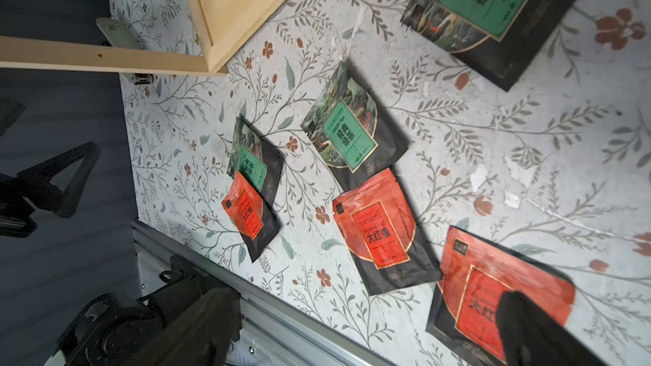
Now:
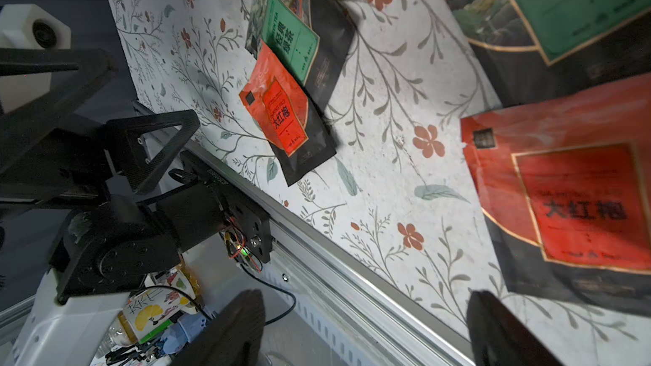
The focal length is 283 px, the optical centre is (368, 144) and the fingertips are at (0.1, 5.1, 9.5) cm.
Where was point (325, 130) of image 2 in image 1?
[272, 217]
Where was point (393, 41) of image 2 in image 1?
[300, 165]
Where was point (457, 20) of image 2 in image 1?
[321, 156]
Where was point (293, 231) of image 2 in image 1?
[257, 303]
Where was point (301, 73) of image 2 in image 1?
[258, 185]
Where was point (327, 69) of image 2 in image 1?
[272, 182]
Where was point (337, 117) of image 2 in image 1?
[279, 209]
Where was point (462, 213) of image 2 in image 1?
[343, 253]
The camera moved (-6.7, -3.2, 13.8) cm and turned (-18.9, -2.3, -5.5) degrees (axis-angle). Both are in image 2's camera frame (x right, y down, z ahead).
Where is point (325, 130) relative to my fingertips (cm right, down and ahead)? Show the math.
Match in image 1: (272, 217)
Lens distortion: small
With the camera's turn undone = (272, 217) rotated by (18.9, 2.3, 5.5) degrees = (285, 113)
Shift in x = 285 - 325 = -40 px
Pixels from centre = 285 - 368 = -83 px
Depth = (focal length × move right - pixels from centre × move ahead) / shift = (283 × (-6.7) - (-83) × 13.8) / (-40) = (-1896.1 - (-1145.4)) / (-40) = -750.7 / (-40) = 18.8 cm
Right of the camera = (x - centre x) × depth / focal length = (325 - 368) × 18.8 / 283 = -2.9 cm
Down from the camera = (y - centre y) × depth / focal length = (130 - 144) × 18.8 / 283 = -0.9 cm
From the fingertips = (right, down, depth) - fingertips = (-2.9, -0.9, 18.8) - (0.1, 5.1, 9.5) = (-3.0, -6.0, 9.3) cm
Between the fingers? no
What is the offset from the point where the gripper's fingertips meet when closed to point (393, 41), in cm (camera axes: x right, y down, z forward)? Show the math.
Match in image 1: (300, 165)
Lens distortion: small
With the camera's turn undone = (300, 165) rotated by (18.9, 2.3, 5.5) degrees = (313, 64)
Shift in x = 313 - 393 = -80 px
Pixels from centre = 313 - 368 = -55 px
Depth = (focal length × move right - pixels from centre × move ahead) / shift = (283 × (-6.7) - (-55) × 13.8) / (-80) = (-1896.1 - (-759)) / (-80) = -1137.1 / (-80) = 14.2 cm
Right of the camera ≈ 1.3 cm
Down from the camera ≈ -4.8 cm
From the fingertips = (right, down, depth) - fingertips = (1.3, -4.8, 14.2) - (0.1, 5.1, 9.5) = (1.2, -9.9, 4.7) cm
Between the fingers? no
